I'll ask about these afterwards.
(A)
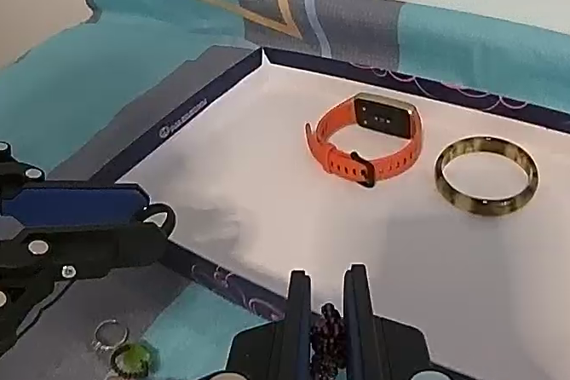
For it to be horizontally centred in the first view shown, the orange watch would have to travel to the left.
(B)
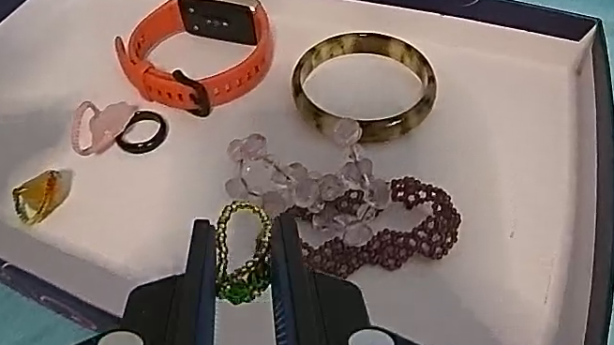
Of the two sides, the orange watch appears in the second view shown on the left.
